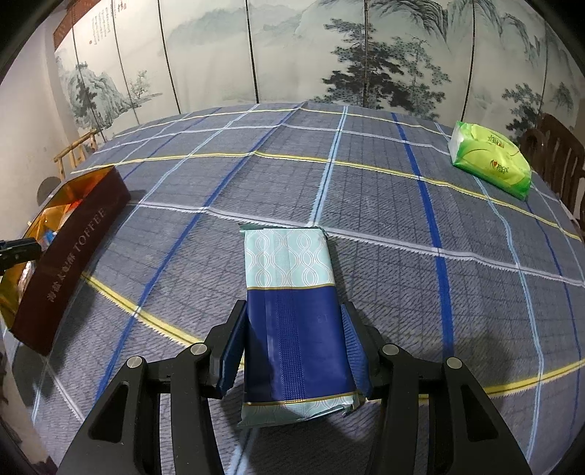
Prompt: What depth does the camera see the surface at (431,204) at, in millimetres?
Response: 188mm

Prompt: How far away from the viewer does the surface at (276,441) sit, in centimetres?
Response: 8.2cm

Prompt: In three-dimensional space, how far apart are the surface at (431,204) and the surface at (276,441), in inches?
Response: 8.9in

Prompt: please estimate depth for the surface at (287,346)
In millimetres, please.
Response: 100mm

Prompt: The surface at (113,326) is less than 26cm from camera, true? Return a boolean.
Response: true

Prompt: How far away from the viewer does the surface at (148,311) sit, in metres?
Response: 0.133m

